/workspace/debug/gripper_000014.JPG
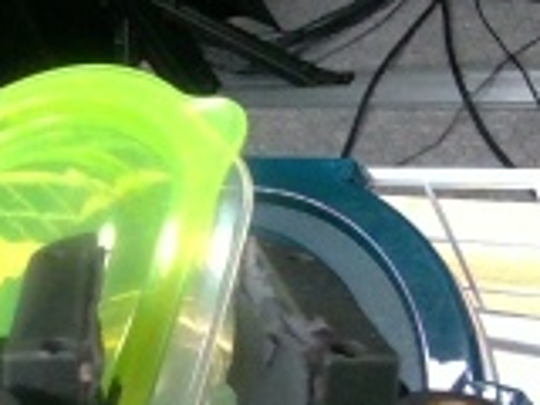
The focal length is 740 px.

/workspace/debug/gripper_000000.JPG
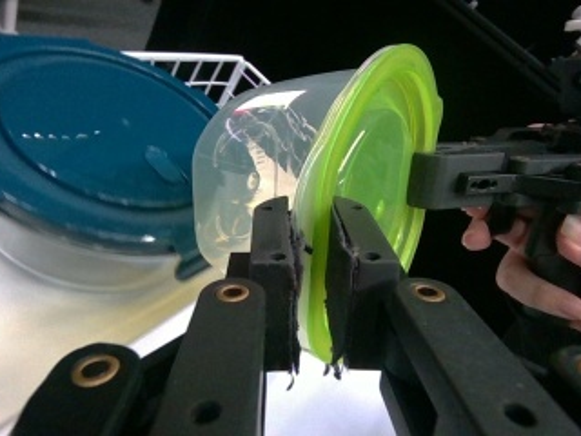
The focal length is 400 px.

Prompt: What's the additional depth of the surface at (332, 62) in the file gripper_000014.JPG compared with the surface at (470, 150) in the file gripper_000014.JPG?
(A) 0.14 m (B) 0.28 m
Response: B

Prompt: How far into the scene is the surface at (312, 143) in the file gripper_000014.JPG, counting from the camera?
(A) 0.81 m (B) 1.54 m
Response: B

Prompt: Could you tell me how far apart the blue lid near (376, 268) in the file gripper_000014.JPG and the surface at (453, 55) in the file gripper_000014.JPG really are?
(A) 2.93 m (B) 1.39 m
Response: B

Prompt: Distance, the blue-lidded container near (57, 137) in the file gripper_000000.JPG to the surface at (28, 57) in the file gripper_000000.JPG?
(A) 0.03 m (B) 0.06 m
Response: B

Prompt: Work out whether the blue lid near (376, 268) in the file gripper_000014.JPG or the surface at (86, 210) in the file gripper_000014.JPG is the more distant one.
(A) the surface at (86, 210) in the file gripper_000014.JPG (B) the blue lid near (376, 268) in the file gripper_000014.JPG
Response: B

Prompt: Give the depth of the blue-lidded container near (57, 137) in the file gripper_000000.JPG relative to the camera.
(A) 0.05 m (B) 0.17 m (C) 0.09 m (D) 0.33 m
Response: B

